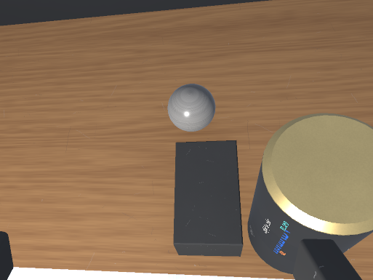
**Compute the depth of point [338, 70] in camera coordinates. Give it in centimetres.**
36.1 cm.

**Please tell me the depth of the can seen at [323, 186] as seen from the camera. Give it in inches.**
7.1 in.

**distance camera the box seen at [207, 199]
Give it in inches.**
10.5 in.

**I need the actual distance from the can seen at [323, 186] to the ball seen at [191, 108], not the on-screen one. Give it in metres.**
0.151 m.

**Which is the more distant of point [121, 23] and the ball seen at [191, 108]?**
Point [121, 23].

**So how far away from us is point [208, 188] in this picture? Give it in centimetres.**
27.2 cm.

